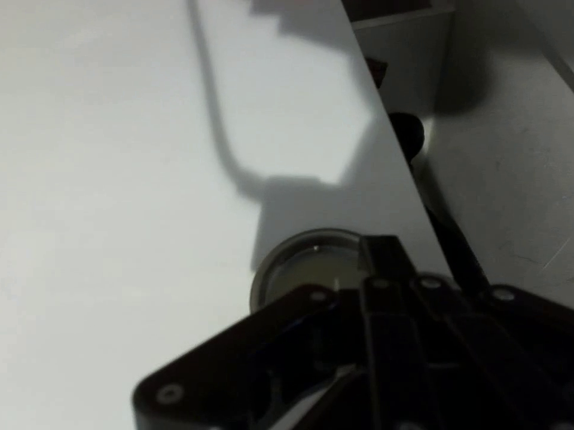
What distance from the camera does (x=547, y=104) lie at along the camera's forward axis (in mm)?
420

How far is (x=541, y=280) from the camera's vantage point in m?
0.501

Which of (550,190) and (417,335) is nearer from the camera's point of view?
(417,335)

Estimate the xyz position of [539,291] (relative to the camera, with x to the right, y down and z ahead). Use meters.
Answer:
(0.295, 0.090, 0.508)

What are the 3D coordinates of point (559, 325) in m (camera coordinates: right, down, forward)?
(0.066, 0.027, 0.105)

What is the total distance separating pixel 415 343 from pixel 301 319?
29 millimetres

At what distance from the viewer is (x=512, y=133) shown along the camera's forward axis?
0.499 metres

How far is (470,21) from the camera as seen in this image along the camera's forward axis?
54.1 cm

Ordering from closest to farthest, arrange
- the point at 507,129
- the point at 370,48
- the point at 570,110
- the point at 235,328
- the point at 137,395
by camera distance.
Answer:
the point at 137,395 < the point at 235,328 < the point at 570,110 < the point at 507,129 < the point at 370,48

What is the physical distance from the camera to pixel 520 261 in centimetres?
53.9

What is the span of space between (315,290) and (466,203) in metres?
0.609

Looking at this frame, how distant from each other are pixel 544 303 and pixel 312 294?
6.2 centimetres

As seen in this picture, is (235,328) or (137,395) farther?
(235,328)

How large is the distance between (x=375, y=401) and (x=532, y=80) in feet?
1.512

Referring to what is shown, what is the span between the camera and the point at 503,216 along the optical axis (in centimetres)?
56.3

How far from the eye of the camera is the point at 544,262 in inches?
19.13

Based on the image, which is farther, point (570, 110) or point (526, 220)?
point (526, 220)

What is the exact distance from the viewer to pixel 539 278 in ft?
1.649

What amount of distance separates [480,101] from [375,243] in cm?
48.4

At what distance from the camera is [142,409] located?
7.9 centimetres

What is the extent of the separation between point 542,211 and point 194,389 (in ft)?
1.602

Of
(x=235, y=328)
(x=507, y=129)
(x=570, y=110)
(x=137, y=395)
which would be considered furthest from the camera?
(x=507, y=129)

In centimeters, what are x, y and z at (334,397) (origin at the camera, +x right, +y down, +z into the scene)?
(0.9, 3.6, 8.7)
